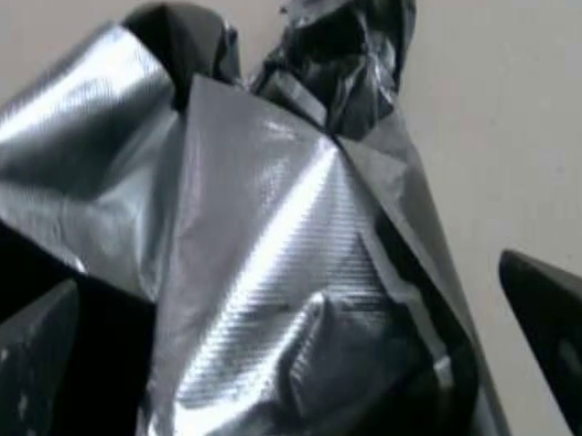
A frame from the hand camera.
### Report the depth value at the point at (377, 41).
Close to 0.245 m.

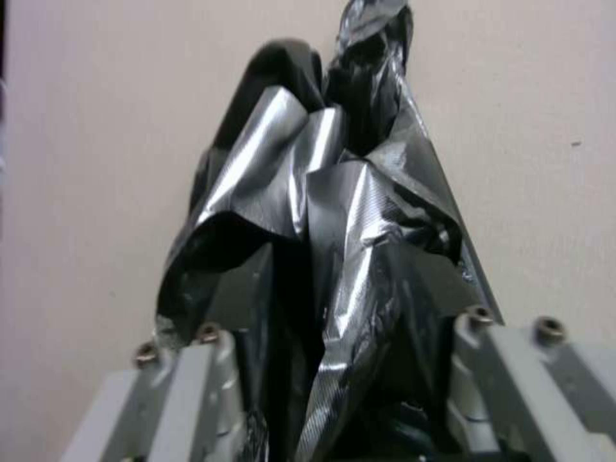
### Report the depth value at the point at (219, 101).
Close to 0.342 m.

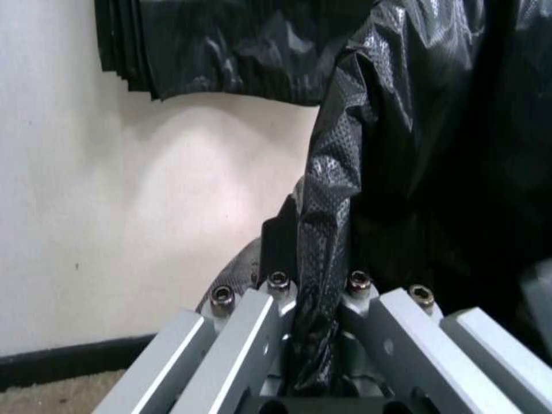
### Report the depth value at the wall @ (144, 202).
Close to 0.400 m.

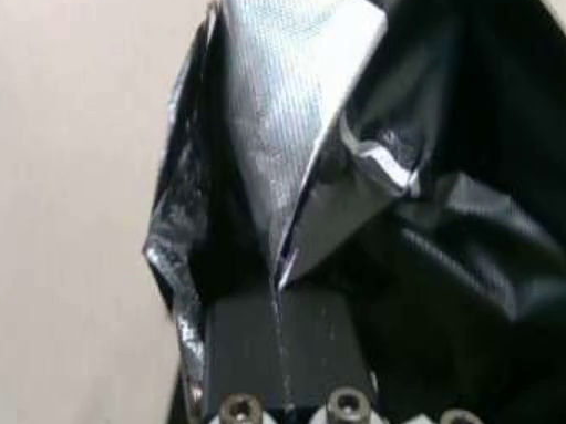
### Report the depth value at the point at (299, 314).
Close to 0.127 m.

